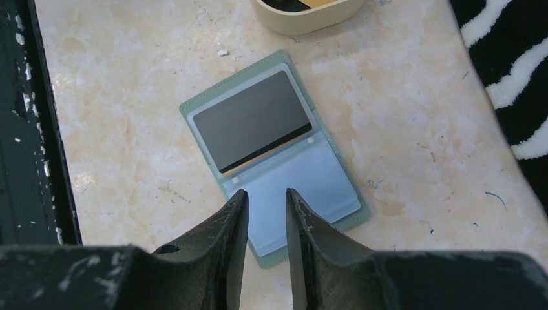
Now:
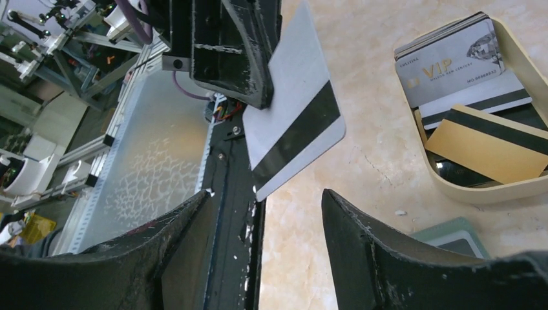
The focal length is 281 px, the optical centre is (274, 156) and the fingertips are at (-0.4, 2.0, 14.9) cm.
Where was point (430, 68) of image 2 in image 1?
out of view
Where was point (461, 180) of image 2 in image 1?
[281, 7]
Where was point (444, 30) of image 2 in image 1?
out of view
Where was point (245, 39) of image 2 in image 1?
out of view
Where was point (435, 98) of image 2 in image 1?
out of view
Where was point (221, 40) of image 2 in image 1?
out of view
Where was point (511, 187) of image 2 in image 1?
[321, 10]
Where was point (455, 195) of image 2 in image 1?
[276, 26]
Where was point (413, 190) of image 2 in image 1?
[235, 25]
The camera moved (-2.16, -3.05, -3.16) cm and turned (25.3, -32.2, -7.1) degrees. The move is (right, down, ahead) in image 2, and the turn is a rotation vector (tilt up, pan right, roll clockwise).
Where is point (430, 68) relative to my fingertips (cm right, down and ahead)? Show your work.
Match in image 1: out of view, so can't triangulate
Depth ~ 28.7 cm
Right of the camera ~ 16.1 cm
Down from the camera ~ -9.2 cm
From the fingertips = (right, down, depth) - fingertips = (16.1, -9.2, 28.7) - (-0.4, 2.0, 14.9) = (16.5, -11.2, 13.8) cm
Between the fingers? no
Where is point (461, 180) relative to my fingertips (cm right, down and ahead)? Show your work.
Match in image 1: (281, 7)
Lens distortion: small
Without the rotation = (281, 7) rotated by (-25.3, 32.2, 7.1) degrees = (463, 144)
Shift in y = 144 - 180 = -36 px
Pixels from centre = 144 - 156 = -12 px
Depth = (focal length * move down - pixels from centre * move ahead) / shift = (281 * (-3.05) - (-12) * (-3.16)) / (-36) = (-857.05 - 37.92) / (-36) = -894.97 / (-36) = 24.9 cm
Right of the camera ~ 16.9 cm
Down from the camera ~ 2.1 cm
From the fingertips = (right, down, depth) - fingertips = (16.9, 2.1, 24.9) - (-0.4, 2.0, 14.9) = (17.3, 0.1, 10.0) cm
Between the fingers? no
